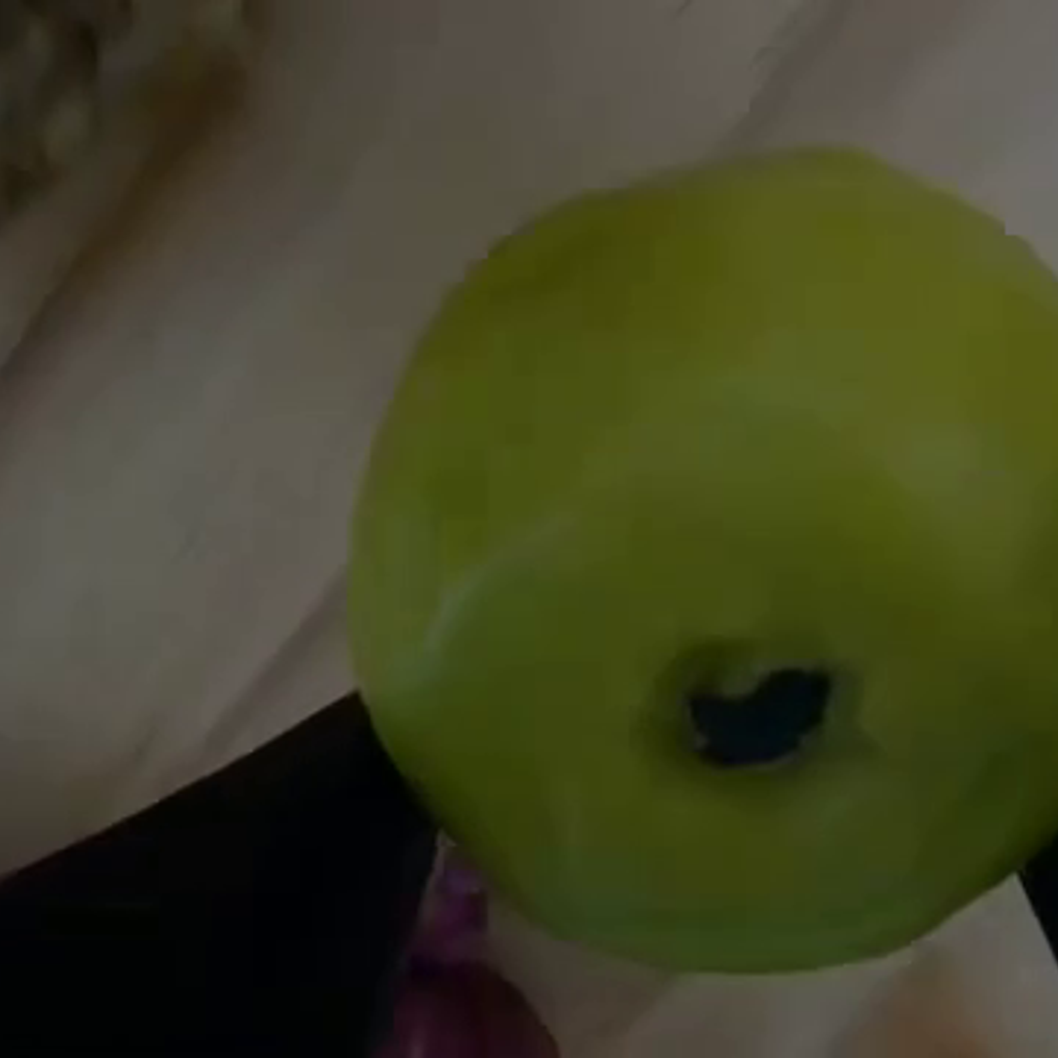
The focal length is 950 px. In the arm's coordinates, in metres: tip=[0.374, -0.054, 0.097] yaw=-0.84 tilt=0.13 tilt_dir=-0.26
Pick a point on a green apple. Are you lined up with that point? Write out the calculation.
Green apple: at (762, 524)
Spot straight below the gripper: (722, 703)
Offset right in the image ≈ -0.005 m (measured parallel to the ground, though from here the point appears right of the landing spot)
Offset up in the image ≈ 0.031 m
Image right, in the arm's axes = (cos(yaw), sin(yaw)) = (cos(-0.84), sin(-0.84)) = (0.667, -0.745)
Image up, in the arm's axes = (-sin(yaw), cos(yaw)) = (0.745, 0.667)
Move = offset right × image right + offset up × image up = -0.005 × (0.667, -0.745) + 0.031 × (0.745, 0.667) = (0.020, 0.024) m
Goal = tip + move = (0.374, -0.054) + (0.020, 0.024) = (0.394, -0.030) m
Distance to move = √(0.020² + 0.024²) = 0.031 m
Lined up (within 0.02 m)? 0.031 ≥ 0.02, so no
